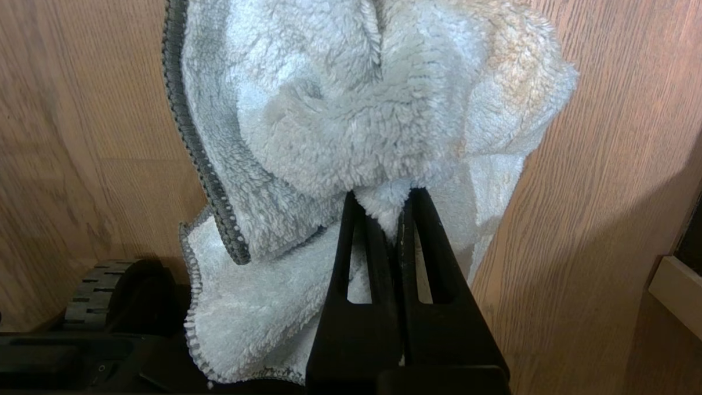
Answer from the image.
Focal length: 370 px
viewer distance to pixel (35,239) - 20.6 inches.
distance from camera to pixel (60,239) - 20.6 inches.
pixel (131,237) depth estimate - 20.3 inches.
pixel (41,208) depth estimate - 19.8 inches.
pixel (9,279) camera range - 21.9 inches.
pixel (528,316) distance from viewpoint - 21.9 inches.
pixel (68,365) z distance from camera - 13.1 inches.
